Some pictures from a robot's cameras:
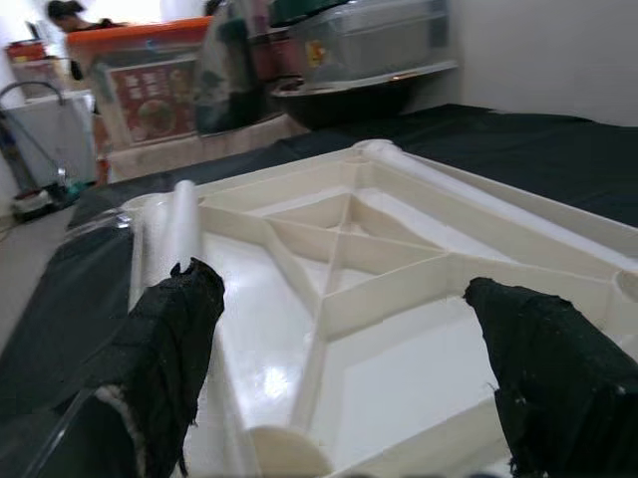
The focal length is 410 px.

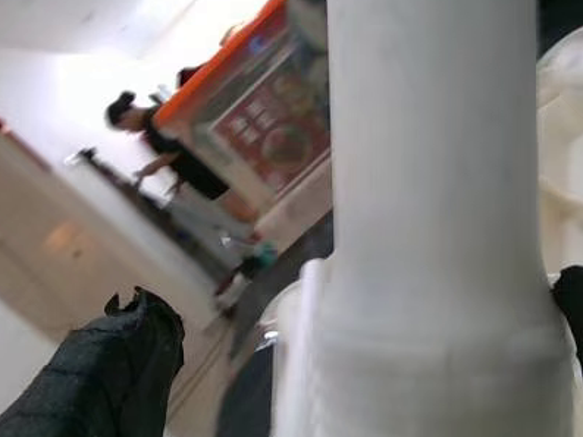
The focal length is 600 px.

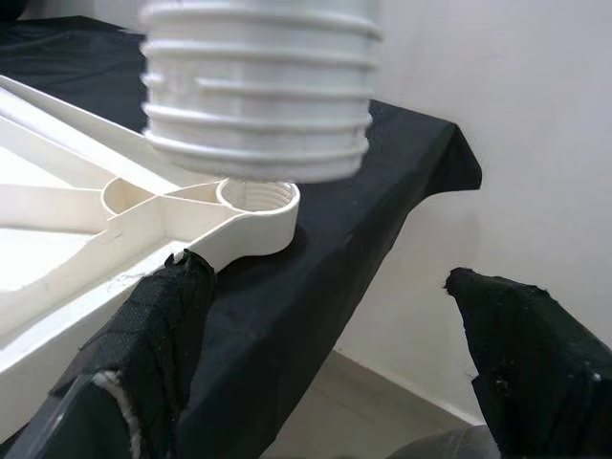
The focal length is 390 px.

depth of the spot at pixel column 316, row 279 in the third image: 25.2 cm
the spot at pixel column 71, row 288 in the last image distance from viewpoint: 19.0 cm
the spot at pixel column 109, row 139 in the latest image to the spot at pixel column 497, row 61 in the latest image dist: 47.5 cm
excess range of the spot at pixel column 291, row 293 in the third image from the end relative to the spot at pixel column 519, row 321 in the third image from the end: 24.7 cm
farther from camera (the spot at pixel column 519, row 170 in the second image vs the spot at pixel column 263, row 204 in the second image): the spot at pixel column 263, row 204 in the second image
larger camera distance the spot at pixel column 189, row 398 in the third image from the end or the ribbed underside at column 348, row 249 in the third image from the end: the ribbed underside at column 348, row 249 in the third image from the end
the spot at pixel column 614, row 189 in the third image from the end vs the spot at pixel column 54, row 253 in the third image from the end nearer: the spot at pixel column 614, row 189 in the third image from the end
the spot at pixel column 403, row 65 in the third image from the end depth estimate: 82.8 cm
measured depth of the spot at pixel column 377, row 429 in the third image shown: 83.5 cm
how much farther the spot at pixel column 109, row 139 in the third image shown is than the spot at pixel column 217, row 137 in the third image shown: 19.8 cm
